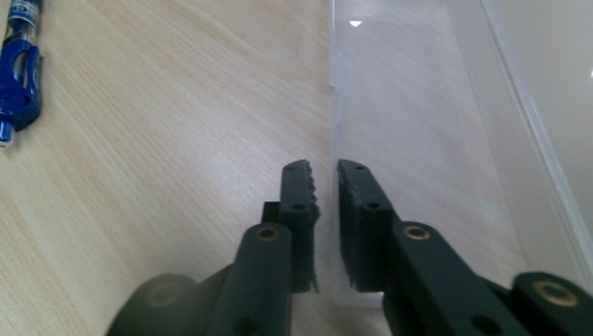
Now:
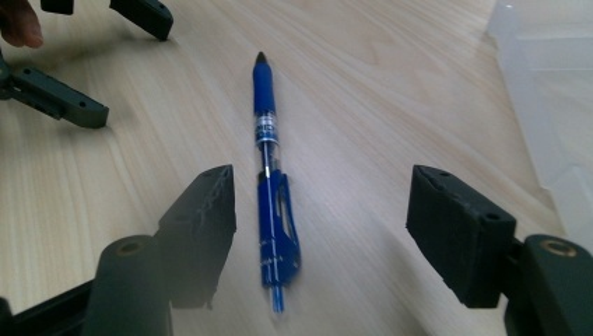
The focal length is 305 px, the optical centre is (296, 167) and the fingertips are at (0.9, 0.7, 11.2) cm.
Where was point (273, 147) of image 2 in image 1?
[26, 26]
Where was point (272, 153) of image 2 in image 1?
[23, 30]
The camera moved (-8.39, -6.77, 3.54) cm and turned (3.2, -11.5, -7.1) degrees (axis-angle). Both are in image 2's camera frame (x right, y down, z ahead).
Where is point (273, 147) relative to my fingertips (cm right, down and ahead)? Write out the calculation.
In image 1: (26, 26)
Lens distortion: small
Without the rotation = (26, 26) rotated by (-3.2, 11.5, 7.1) degrees = (139, 39)
Parallax in x = 139 - 273 = -134 px
Pixels from centre = 139 - 296 = -157 px
Depth = (focal length * move right - pixels from centre * move ahead) / parallax = (305 * (-8.39) - (-157) * 3.54) / (-134) = (-2558.95 - (-555.78)) / (-134) = -2003.17 / (-134) = 14.9 cm
Right of the camera = (x - centre x) * depth / focal length = (273 - 296) * 14.9 / 305 = -1.1 cm
Down from the camera = (y - centre y) * depth / focal length = (147 - 167) * 14.9 / 305 = -1.0 cm
From the fingertips = (right, down, depth) - fingertips = (-1.1, -1.0, 14.9) - (0.9, 0.7, 11.2) = (-2.0, -1.7, 3.7) cm
Would closing now pinch that exact spot? no
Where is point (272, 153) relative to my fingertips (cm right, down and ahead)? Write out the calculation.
In image 1: (23, 30)
Lens distortion: small
Without the rotation = (23, 30) rotated by (-3.2, 11.5, 7.1) degrees = (136, 42)
Parallax in x = 136 - 272 = -136 px
Pixels from centre = 136 - 296 = -160 px
Depth = (focal length * move right - pixels from centre * move ahead) / parallax = (305 * (-8.39) - (-160) * 3.54) / (-136) = (-2558.95 - (-566.4)) / (-136) = -1992.55 / (-136) = 14.7 cm
Right of the camera = (x - centre x) * depth / focal length = (272 - 296) * 14.7 / 305 = -1.2 cm
Down from the camera = (y - centre y) * depth / focal length = (153 - 167) * 14.7 / 305 = -0.7 cm
From the fingertips = (right, down, depth) - fingertips = (-1.2, -0.7, 14.7) - (0.9, 0.7, 11.2) = (-2.1, -1.4, 3.5) cm
Would closing now pinch that exact spot? no
